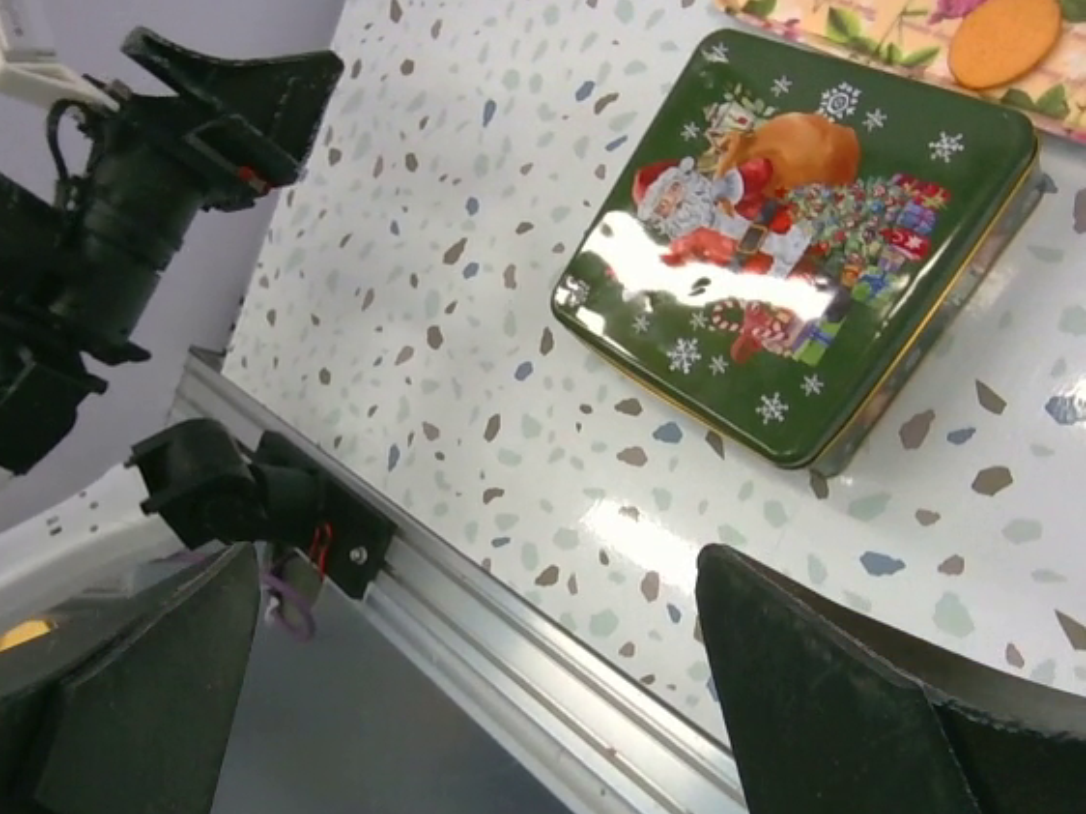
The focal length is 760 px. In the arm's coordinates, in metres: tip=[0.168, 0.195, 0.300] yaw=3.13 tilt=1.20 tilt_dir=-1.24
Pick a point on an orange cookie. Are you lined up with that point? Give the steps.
Orange cookie: at (1011, 33)
Spot straight below the gripper: (881, 597)
Offset right in the image ≈ 0.083 m
Offset up in the image ≈ 0.252 m
Image right, in the arm's axes = (cos(yaw), sin(yaw)) = (cos(3.13), sin(3.13)) = (-1.000, 0.012)
Image up, in the arm's axes = (-sin(yaw), cos(yaw)) = (-0.012, -1.000)
Move = offset right · image right + offset up · image up = 0.083 · (-1.000, 0.012) + 0.252 · (-0.012, -1.000) = (-0.086, -0.251) m
New position = tip + move = (0.168, 0.195) + (-0.086, -0.251) = (0.082, -0.056) m
Distance to move = √((-0.086)² + (-0.251)²) = 0.265 m
Lined up (within 0.02 m)? 0.265 ≥ 0.02, so no
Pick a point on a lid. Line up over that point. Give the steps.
Lid: at (804, 198)
Spot straight below the gripper: (881, 597)
Offset right in the image ≈ 0.003 m
Offset up in the image ≈ 0.177 m
Image right, in the arm's axes = (cos(yaw), sin(yaw)) = (cos(3.13), sin(3.13)) = (-1.000, 0.012)
Image up, in the arm's axes = (-sin(yaw), cos(yaw)) = (-0.012, -1.000)
Move = offset right · image right + offset up · image up = 0.003 · (-1.000, 0.012) + 0.177 · (-0.012, -1.000) = (-0.005, -0.177) m
New position = tip + move = (0.168, 0.195) + (-0.005, -0.177) = (0.163, 0.018) m
Distance to move = √((-0.005)² + (-0.177)²) = 0.177 m
Lined up before the move (within 0.02 m)? 0.177 ≥ 0.02, so no
